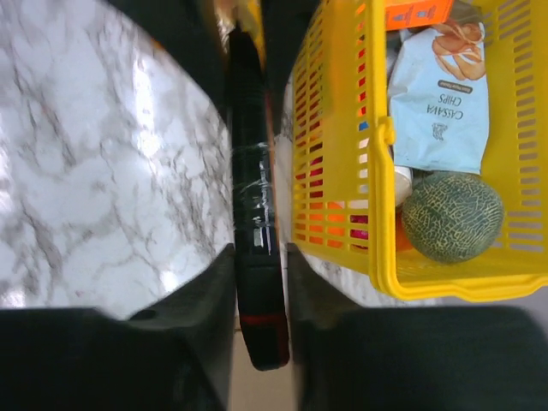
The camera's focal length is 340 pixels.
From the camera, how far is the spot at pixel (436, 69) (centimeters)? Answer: About 43.4 centimeters.
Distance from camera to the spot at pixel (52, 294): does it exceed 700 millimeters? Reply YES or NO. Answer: NO.
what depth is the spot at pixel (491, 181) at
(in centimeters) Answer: About 50.2 centimeters.
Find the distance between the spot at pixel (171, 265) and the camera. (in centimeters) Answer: About 44.2 centimeters.
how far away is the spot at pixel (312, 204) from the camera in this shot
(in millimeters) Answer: About 452 millimeters.
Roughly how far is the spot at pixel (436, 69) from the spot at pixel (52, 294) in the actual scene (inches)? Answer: About 21.5 inches.
